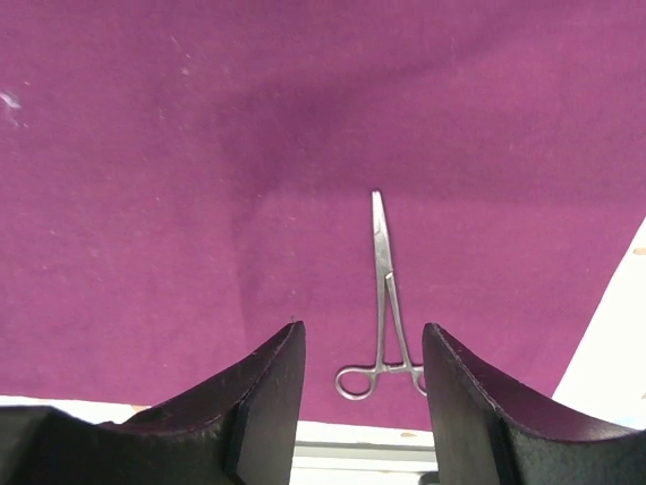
The Euclidean distance from the gripper fingertips to the purple cloth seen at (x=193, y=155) is 105 millimeters.
With respect to the gripper tips, the lateral displacement of the scissors is 10 millimeters right.
